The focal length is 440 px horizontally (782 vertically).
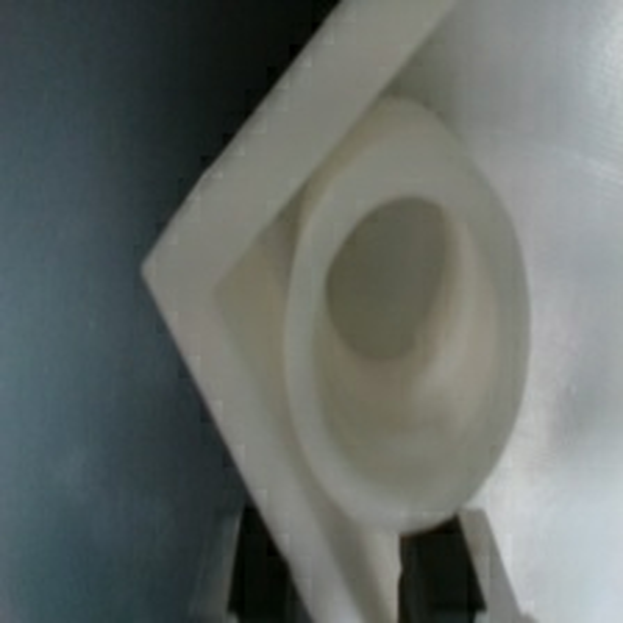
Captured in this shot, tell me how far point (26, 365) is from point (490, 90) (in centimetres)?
10.5

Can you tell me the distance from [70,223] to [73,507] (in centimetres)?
4.1

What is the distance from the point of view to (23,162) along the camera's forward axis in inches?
3.52

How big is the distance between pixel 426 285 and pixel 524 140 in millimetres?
28

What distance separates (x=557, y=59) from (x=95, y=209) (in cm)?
9.3

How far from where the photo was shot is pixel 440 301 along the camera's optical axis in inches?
3.07

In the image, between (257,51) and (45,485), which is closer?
(257,51)

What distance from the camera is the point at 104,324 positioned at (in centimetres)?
9.7

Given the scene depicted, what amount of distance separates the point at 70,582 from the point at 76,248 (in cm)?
5.2

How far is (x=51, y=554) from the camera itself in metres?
0.111

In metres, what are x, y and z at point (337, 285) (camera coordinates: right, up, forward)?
(0.004, 0.002, 0.079)

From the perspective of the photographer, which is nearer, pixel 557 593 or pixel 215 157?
pixel 215 157

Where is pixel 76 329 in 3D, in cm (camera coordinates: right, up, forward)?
(-5.3, -0.3, 9.7)

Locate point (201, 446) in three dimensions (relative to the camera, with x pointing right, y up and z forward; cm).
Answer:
(-2.7, -1.8, 10.3)

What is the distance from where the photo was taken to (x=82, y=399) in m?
0.101

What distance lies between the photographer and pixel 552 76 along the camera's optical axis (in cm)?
8.4

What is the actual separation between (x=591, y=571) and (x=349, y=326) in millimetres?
75

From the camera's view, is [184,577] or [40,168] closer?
[40,168]

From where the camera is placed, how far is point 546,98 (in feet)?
0.279

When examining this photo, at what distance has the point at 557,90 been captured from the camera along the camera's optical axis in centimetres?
8.5

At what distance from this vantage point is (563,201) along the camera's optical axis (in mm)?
89
